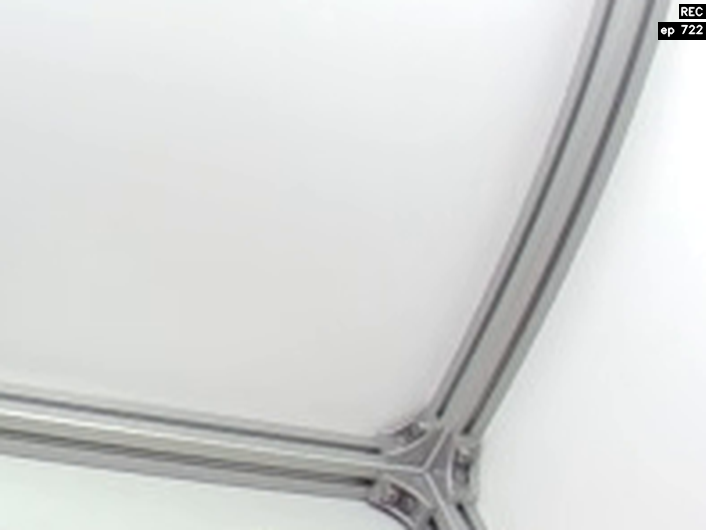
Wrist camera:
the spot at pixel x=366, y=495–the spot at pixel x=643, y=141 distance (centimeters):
36.3
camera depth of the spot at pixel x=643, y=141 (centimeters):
57.7
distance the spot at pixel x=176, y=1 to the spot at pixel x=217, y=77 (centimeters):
5.7
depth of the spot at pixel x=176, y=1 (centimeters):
49.2
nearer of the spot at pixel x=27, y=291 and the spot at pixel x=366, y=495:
spot at pixel x=27, y=291
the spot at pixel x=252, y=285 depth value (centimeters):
60.2
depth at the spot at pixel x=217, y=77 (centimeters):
52.4
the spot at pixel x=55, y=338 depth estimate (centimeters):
56.6
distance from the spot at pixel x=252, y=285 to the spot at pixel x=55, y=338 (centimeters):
15.2
